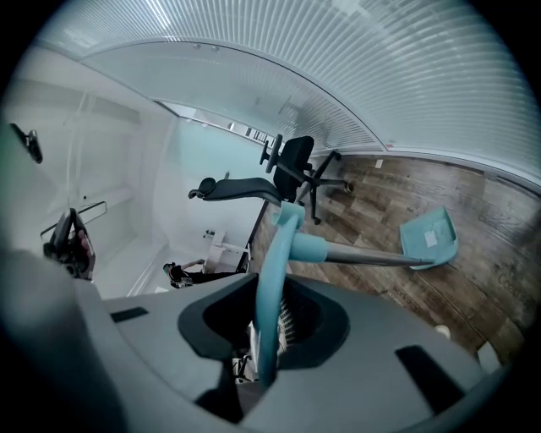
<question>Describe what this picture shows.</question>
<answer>A wide-angle view of a room with a wood-look floor, a black office chair and slatted blinds, with a gripper in front holding a teal and grey object.</answer>
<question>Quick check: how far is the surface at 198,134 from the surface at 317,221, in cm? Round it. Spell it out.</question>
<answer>Two hundred fifty-three centimetres</answer>
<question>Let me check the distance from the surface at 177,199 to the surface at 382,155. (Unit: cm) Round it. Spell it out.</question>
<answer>Three hundred twenty centimetres</answer>
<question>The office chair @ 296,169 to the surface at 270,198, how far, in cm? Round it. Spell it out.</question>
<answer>Twenty-seven centimetres</answer>
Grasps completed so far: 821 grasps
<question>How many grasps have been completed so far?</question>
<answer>So far, 821 grasps have been completed.</answer>
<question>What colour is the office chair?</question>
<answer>Black</answer>
